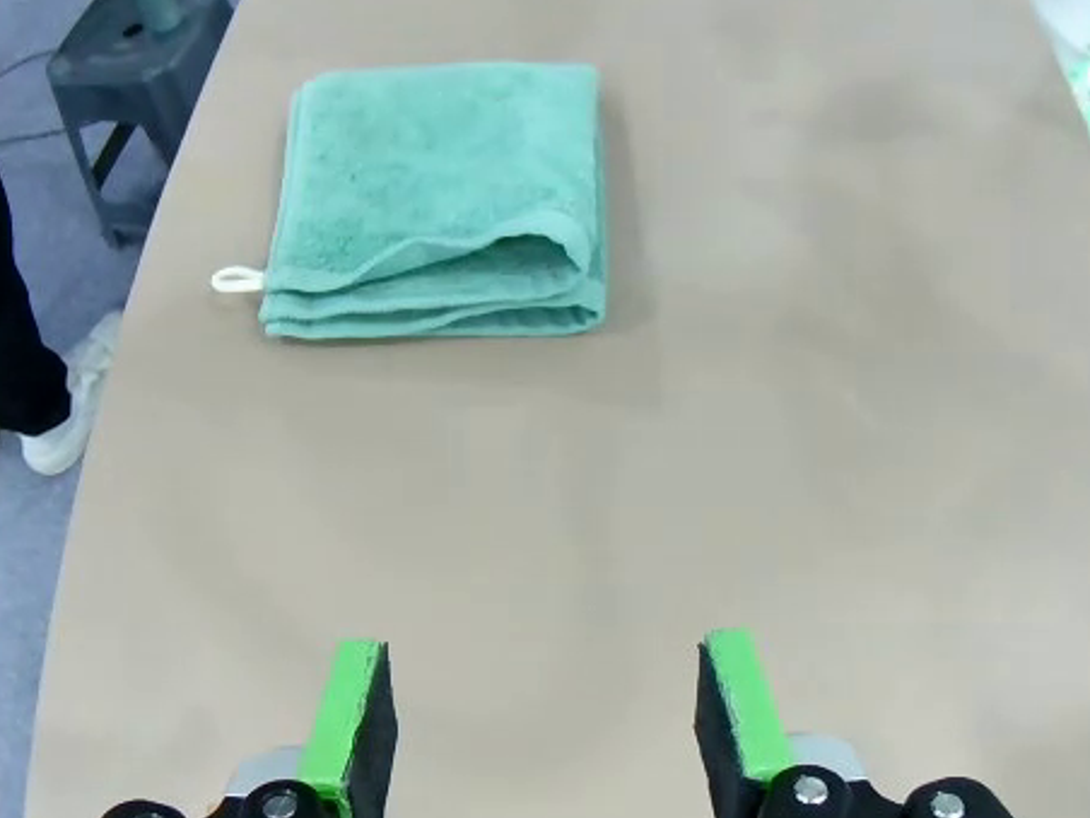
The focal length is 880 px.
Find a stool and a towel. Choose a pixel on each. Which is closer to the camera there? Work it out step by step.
Stool: at (141, 54), depth ≈ 116.0 cm
Towel: at (440, 206), depth ≈ 43.9 cm
Depths: 43.9 < 116.0
Answer: towel
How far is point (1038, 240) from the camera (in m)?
0.460
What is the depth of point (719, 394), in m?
0.416
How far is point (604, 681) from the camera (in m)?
0.361
